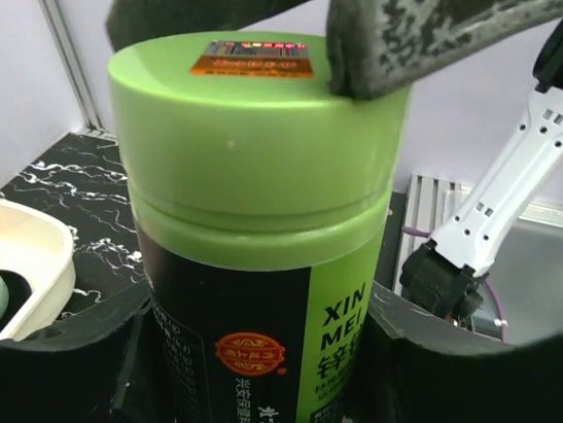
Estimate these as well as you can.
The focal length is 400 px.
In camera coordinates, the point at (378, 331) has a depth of 84 mm.
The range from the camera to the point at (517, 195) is 399 mm.
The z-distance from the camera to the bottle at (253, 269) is 66 mm.
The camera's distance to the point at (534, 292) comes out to 599 mm.
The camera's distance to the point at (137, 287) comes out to 105 mm.
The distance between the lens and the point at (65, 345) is 63 mm.
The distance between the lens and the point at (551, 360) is 40 mm.
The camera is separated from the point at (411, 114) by 697 mm.
